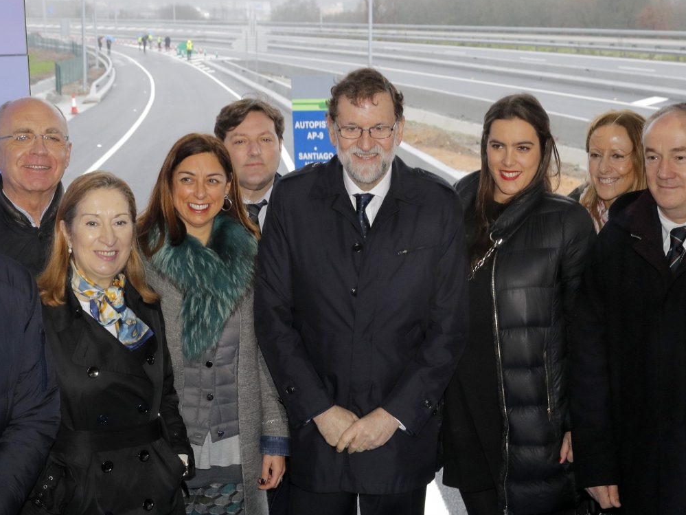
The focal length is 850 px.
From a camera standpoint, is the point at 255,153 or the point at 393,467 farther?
the point at 255,153

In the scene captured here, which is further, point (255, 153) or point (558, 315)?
point (255, 153)

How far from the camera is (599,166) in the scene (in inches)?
141

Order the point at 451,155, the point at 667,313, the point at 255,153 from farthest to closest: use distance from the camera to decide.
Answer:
the point at 451,155 > the point at 255,153 > the point at 667,313

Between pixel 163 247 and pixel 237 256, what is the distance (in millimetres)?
241

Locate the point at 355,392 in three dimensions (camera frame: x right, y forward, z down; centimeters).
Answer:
(4, 261, 41)

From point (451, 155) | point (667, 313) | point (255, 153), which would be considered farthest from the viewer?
point (451, 155)

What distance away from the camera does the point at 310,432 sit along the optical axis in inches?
105

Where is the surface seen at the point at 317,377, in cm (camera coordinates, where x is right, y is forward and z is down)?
(-8, 262, 37)

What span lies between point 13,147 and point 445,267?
67.3 inches

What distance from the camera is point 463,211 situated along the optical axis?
281 cm

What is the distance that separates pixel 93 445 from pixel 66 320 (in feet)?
1.17

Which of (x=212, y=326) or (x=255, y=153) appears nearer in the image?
(x=212, y=326)

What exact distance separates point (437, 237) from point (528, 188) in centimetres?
39

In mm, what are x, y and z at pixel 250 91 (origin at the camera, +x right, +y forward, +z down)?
(-432, 4020, -772)

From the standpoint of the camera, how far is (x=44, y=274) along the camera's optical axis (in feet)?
8.15

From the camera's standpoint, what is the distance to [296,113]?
308 inches

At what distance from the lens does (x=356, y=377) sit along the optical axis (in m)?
2.60

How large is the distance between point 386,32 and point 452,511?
7.25 metres

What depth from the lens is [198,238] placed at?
115 inches

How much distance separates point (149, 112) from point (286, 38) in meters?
1.78

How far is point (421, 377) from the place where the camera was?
101 inches

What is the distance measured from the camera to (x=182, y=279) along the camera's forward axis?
2760 mm
